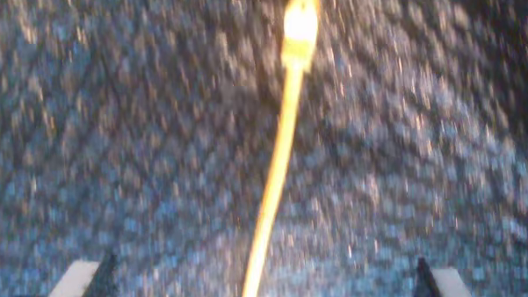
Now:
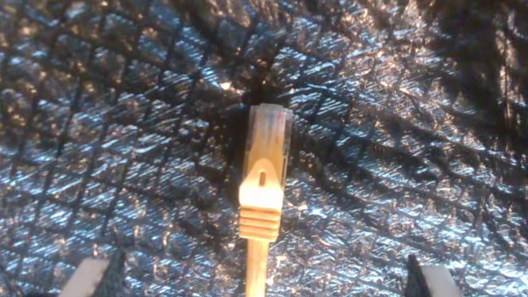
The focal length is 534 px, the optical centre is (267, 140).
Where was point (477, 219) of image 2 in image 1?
[465, 90]
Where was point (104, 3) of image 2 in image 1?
out of view
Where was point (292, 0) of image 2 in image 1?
out of view
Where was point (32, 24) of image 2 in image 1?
out of view
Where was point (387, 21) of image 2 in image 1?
out of view
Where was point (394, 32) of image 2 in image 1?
out of view
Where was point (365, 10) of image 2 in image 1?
out of view
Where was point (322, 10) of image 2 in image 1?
out of view
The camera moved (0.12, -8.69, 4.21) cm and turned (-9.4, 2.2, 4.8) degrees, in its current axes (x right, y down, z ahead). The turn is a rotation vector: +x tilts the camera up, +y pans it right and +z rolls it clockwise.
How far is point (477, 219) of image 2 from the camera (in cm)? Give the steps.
Match in image 1: (465, 90)
Lens distortion: small
Without the rotation = (465, 90) rotated by (9.4, -2.2, -4.8) degrees = (439, -15)
Disparity in y = -15 - 219 = -234 px
Pixels from centre = -15 - 140 = -155 px
Depth = (focal length × move down - pixels from centre × move ahead) / disparity = (534 × (-8.69) - (-155) × 4.21) / (-234) = (-4640.46 - (-652.55)) / (-234) = -3987.91 / (-234) = 17.0 cm
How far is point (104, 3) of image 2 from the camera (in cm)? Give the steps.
Match in image 1: out of view, so can't triangulate
Depth by eye ≈ 13.0 cm
